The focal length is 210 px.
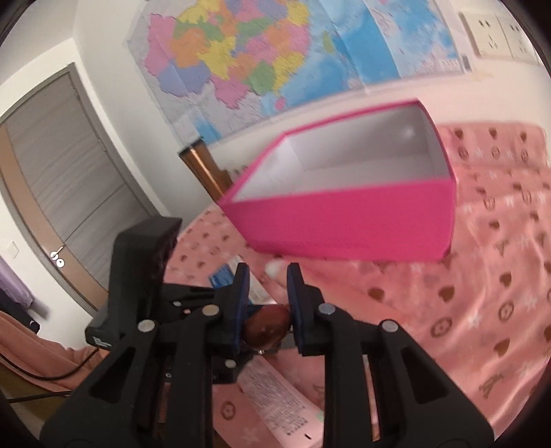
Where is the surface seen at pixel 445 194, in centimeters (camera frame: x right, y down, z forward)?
(14.1, -1.7, 12.2)

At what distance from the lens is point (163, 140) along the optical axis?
0.853 meters

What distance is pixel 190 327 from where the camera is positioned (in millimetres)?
66

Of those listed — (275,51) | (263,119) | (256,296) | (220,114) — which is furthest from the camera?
(220,114)

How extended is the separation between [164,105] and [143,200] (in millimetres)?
884

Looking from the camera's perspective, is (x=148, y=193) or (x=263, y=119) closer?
(x=263, y=119)

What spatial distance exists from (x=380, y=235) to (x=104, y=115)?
169.2 cm

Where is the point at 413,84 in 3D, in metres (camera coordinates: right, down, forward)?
(0.259, -0.232, 0.252)

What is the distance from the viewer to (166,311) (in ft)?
0.525

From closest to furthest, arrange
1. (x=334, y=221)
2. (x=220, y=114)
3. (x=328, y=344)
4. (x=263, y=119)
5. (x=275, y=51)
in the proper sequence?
(x=328, y=344) → (x=334, y=221) → (x=275, y=51) → (x=263, y=119) → (x=220, y=114)

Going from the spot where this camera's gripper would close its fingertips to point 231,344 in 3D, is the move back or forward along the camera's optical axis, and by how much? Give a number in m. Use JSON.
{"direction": "back", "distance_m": 0.064}

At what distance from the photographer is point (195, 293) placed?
0.654 ft

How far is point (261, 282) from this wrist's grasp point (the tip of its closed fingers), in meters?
0.170

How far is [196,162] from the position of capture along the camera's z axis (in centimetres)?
54.9

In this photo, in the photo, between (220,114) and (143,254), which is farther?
(220,114)

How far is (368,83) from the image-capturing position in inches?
11.92

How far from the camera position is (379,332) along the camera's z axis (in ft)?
0.203

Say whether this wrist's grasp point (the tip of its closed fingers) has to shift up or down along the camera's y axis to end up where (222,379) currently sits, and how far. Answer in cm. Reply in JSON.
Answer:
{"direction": "down", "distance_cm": 6.5}

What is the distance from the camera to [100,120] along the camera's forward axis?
1023 mm

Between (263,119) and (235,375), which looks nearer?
(235,375)

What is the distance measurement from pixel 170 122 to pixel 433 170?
853 mm

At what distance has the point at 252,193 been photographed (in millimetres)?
357

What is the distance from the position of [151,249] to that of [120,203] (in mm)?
1459

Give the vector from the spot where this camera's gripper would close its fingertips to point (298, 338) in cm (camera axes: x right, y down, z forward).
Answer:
(1.1, 1.1, -5.7)

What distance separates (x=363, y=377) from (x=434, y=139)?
0.278m

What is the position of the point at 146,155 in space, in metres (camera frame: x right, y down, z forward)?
(-0.704, -0.356, 1.062)

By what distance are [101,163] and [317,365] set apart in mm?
1577
